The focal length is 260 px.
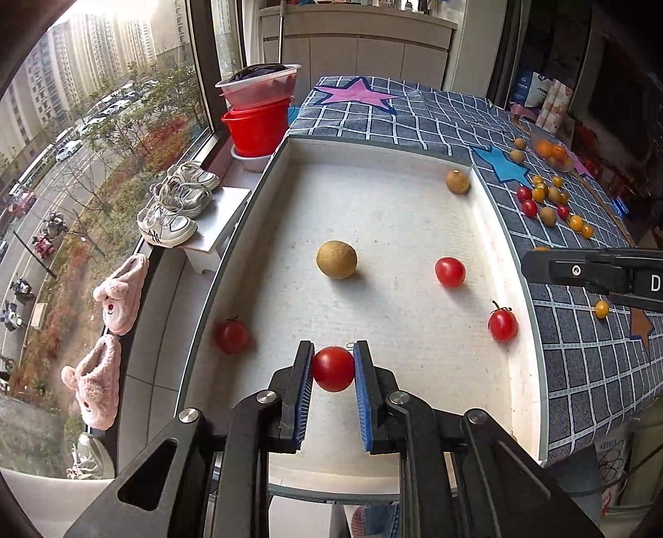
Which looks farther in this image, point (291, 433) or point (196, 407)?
point (196, 407)

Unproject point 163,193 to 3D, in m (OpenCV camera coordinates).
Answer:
(-0.537, -0.279, 0.635)

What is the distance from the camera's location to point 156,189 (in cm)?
66.8

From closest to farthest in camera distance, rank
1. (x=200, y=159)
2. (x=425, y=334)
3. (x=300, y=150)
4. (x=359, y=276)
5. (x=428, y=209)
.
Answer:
1. (x=425, y=334)
2. (x=359, y=276)
3. (x=428, y=209)
4. (x=300, y=150)
5. (x=200, y=159)

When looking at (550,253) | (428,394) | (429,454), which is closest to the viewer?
(429,454)

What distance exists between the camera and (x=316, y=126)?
1.059 feet

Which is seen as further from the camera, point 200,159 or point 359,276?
point 200,159

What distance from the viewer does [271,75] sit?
738 mm

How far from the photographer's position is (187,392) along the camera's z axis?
0.108 meters

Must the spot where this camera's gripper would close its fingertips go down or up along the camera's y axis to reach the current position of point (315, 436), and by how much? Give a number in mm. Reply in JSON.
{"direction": "down", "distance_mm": 52}

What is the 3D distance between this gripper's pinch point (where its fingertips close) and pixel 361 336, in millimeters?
33

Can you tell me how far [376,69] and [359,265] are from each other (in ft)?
5.474

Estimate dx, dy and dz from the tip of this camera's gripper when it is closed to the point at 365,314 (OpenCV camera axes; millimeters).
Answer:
(21, -14, 36)

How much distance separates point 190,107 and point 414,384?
5.043 ft

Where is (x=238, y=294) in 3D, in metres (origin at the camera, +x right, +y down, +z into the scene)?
(-0.065, 0.008, 0.166)

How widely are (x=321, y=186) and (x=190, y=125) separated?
53.05 inches

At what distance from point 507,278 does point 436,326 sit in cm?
7.5

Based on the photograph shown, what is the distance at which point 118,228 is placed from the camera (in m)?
0.686

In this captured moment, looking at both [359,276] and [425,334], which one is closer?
[425,334]

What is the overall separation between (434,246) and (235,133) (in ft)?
3.732

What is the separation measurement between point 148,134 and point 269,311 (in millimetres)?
1248

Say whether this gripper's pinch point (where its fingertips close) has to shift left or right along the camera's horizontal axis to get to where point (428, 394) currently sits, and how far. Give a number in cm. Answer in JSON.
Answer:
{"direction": "right", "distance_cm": 5.8}

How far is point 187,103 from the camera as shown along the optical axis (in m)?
0.931

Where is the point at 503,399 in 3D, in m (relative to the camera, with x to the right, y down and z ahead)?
(0.117, 0.081, 0.135)

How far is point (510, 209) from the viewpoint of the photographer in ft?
0.805

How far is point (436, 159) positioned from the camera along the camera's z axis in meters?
0.240

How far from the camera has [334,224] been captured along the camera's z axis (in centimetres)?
21.0
